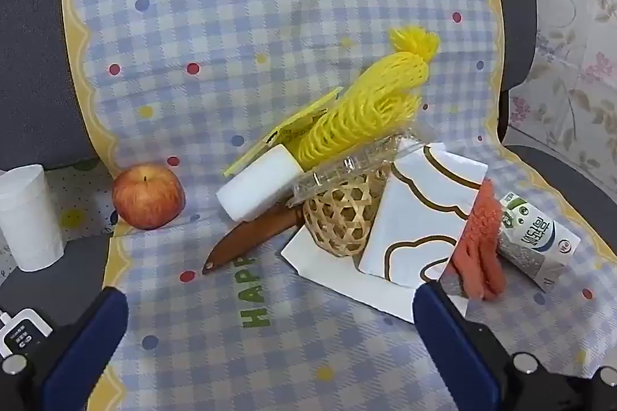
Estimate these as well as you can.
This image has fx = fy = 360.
Straight-line distance, the apple at (x=147, y=195) to the white paper roll at (x=19, y=195): 144 mm.
The real-world width of the apple at (x=147, y=195) is close to 79 mm.
The apple at (x=147, y=195) has a depth from the camera of 370 mm.
